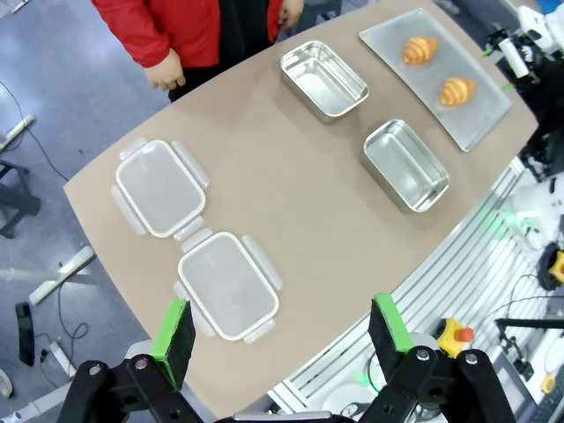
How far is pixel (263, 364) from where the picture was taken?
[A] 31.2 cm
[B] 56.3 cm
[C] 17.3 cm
[B]
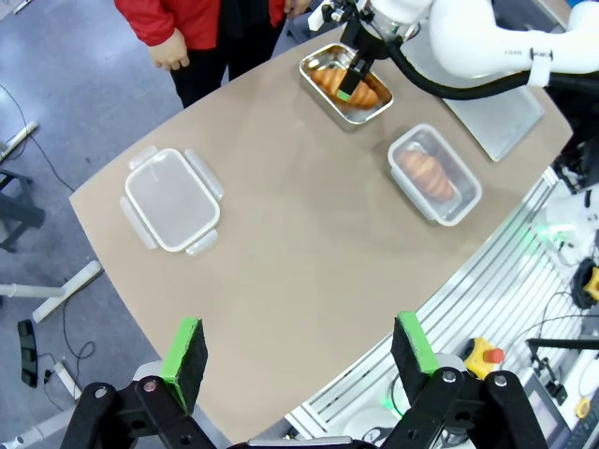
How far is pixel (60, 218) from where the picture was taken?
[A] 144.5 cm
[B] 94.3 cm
[A]
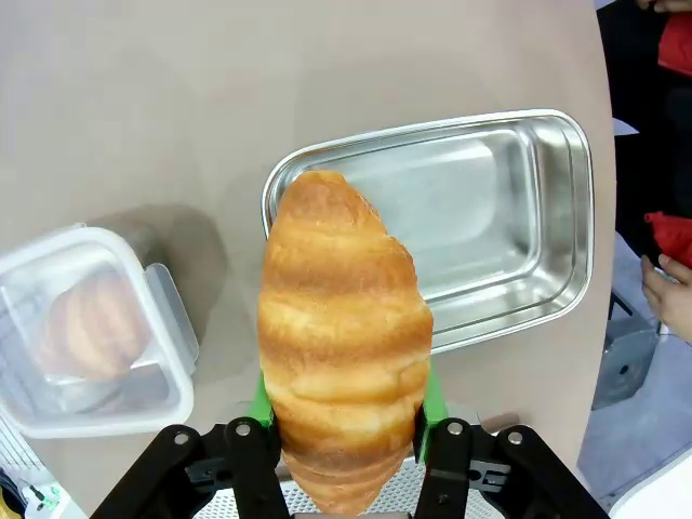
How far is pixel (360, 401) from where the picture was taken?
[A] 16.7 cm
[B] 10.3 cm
[B]
